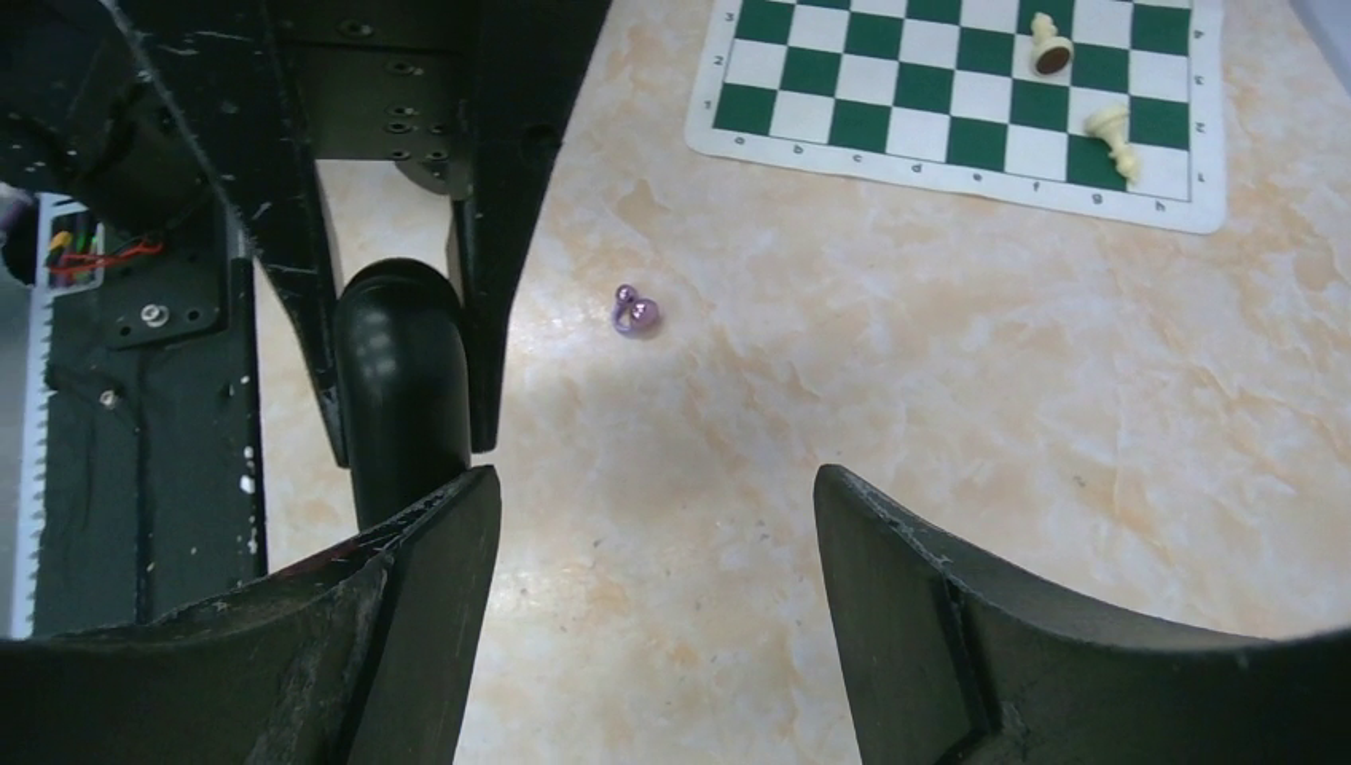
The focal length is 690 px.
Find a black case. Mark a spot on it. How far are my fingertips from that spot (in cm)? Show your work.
Where the fingertips would meet: at (657, 482), depth ≈ 14.9 cm
Black case: at (399, 384), depth ≈ 13.2 cm
Forward = object depth - fingertip depth = 13.2 - 14.9 = -1.7 cm
Right of the fingertips ≈ -4.9 cm
Down from the fingertips ≈ -2.1 cm
Straight-line distance = sqrt(forward^2 + right^2 + down^2) = sqrt((-1.7)^2 + (-4.9)^2 + (-2.1)^2) = 5.6 cm
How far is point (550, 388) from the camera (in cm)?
39.5
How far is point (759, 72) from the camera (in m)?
0.455
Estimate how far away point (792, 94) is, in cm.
44.9
